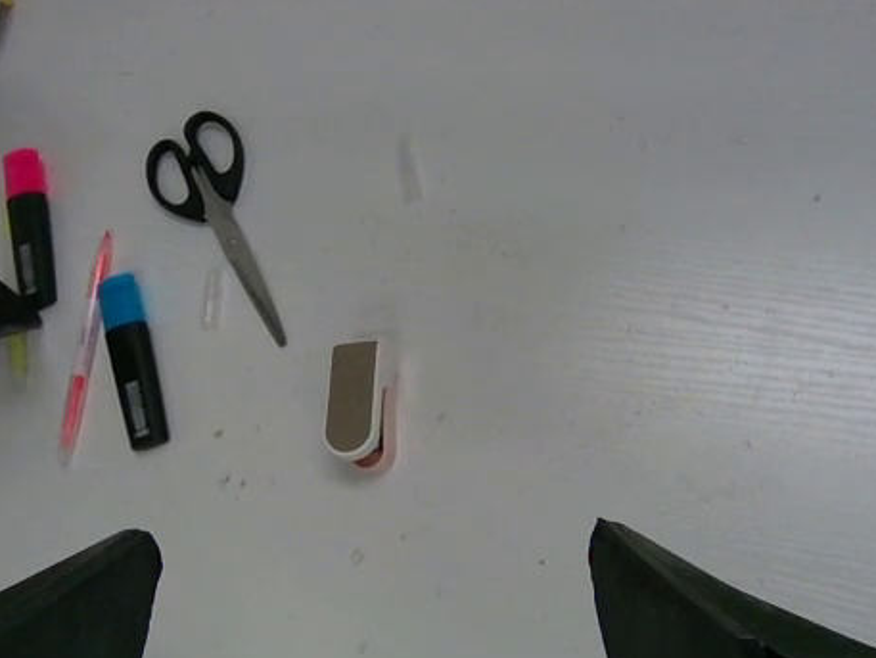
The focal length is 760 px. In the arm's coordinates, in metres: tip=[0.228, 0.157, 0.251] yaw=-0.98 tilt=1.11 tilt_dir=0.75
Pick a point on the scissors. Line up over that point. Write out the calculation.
Scissors: pixel (213, 188)
Going straight down, the gripper lands at: (539, 578)
Offset right in the picture ≈ -0.177 m
Offset up in the picture ≈ 0.230 m
Picture right, in the arm's axes = (cos(yaw), sin(yaw)) = (cos(-0.98), sin(-0.98)) = (0.557, -0.830)
Picture up, in the arm's axes = (-sin(yaw), cos(yaw)) = (0.830, 0.557)
Move = offset right × picture right + offset up × picture up = -0.177 × (0.557, -0.830) + 0.230 × (0.830, 0.557) = (0.092, 0.275) m
New position = tip + move = (0.228, 0.157) + (0.092, 0.275) = (0.320, 0.432) m
Distance to move = √(0.092² + 0.275²) = 0.290 m
Lined up before the move (within 0.02 m)? 0.290 ≥ 0.02, so no
